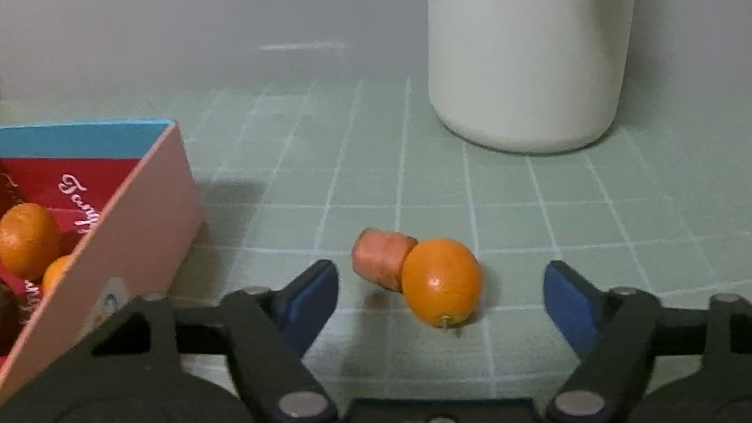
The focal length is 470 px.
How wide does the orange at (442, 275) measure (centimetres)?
2.9 centimetres
